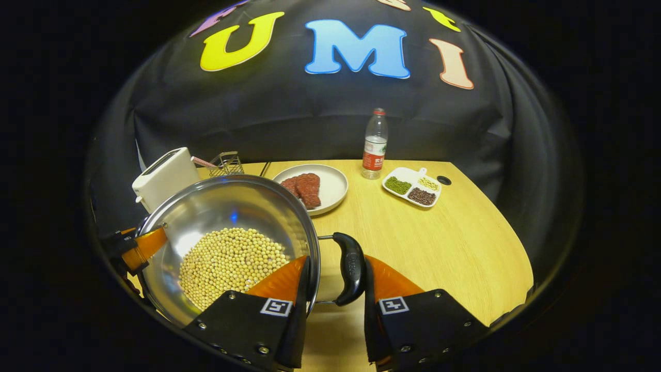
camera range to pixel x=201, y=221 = 208 millimetres
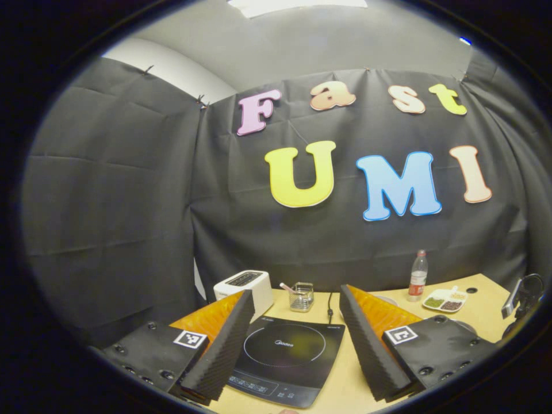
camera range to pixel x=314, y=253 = 801 millimetres
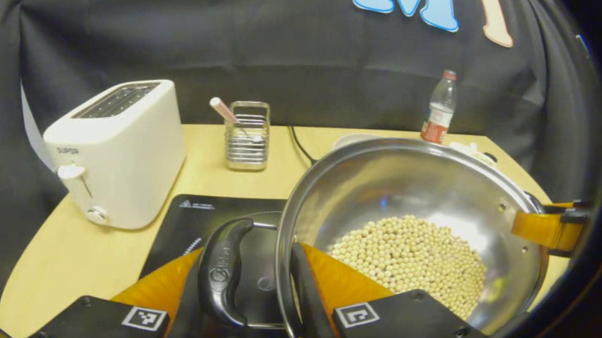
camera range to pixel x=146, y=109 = 256 millimetres
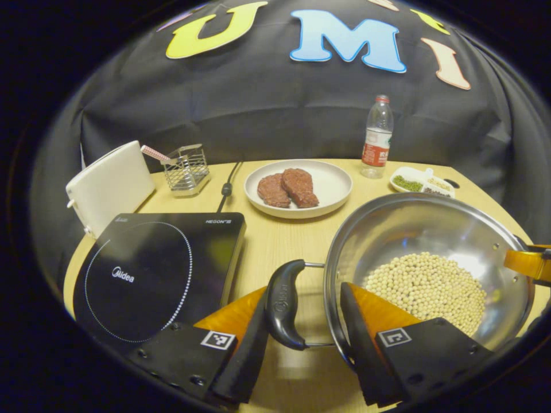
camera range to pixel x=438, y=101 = 318 millimetres
